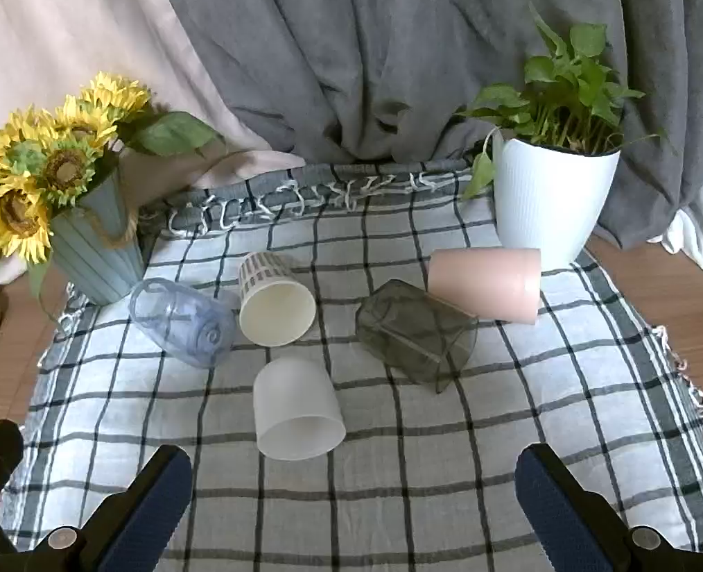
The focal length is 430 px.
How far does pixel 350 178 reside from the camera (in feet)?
1.92

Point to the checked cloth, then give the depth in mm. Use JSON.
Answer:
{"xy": [346, 547], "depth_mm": 271}

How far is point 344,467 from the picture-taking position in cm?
32.0

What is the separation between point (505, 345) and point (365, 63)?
37.1 centimetres

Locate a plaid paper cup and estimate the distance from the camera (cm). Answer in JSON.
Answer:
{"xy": [273, 299], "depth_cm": 39.3}

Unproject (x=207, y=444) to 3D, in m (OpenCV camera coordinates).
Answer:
(-0.129, 0.139, 0.346)

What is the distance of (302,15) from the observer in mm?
423

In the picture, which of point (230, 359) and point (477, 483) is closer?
point (477, 483)

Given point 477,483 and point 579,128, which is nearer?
point 477,483

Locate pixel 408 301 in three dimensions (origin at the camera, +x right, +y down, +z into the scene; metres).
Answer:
(0.051, 0.014, 0.380)

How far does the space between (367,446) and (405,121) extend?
0.38 metres

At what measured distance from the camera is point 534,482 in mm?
92

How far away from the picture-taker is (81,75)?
0.44m

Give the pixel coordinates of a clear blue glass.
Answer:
(182, 321)

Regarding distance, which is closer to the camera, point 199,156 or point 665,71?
point 665,71

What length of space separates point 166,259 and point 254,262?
201 mm

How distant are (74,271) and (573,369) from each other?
565 mm

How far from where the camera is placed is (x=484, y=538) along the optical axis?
26.1cm

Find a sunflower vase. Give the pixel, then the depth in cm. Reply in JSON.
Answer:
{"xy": [97, 248], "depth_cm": 44.5}

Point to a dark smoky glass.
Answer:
[415, 332]

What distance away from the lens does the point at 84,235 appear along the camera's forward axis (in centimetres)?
42.0

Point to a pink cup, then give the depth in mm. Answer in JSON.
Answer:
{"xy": [484, 282], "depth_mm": 376}

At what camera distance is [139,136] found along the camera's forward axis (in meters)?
0.44
